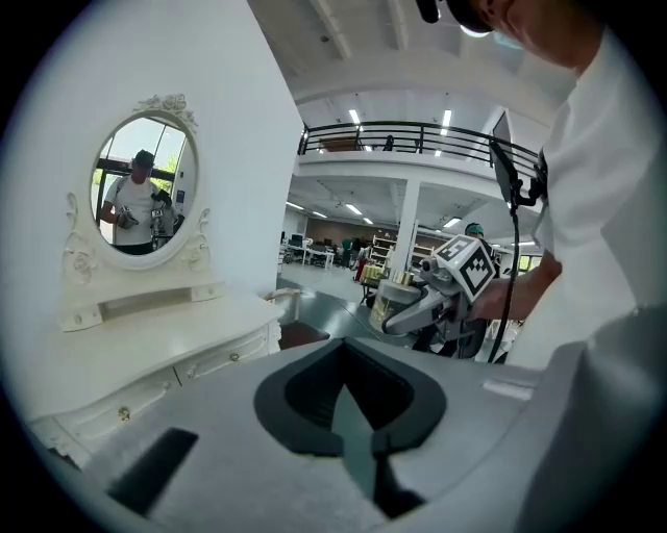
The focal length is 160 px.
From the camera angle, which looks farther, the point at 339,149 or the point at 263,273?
the point at 339,149

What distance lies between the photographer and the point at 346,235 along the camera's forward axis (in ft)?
20.217

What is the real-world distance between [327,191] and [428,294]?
5287 mm

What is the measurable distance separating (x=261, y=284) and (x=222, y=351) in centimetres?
76.9

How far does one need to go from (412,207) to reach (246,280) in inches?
118.44

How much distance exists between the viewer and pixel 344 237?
6.175m

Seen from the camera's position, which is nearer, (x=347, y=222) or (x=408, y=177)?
(x=408, y=177)

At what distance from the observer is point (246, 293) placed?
0.853 metres

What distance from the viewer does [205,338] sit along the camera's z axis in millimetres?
409

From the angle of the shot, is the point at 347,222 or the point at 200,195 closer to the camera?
the point at 200,195

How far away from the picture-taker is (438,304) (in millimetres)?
184

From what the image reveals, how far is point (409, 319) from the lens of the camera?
18.4cm

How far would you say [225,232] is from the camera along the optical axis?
2.593ft

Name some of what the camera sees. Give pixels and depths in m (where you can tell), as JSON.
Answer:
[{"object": "bottle", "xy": [394, 296], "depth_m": 0.214}, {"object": "dressing table", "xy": [155, 345]}, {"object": "oval mirror", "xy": [142, 187]}]

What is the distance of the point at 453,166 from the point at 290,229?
198.46 inches

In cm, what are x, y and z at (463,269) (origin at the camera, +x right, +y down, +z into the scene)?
(16.4, 0.5, 17.3)

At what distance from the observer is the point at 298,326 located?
1187mm

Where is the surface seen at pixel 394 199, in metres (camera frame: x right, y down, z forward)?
(1.675, -1.933, 4.265)
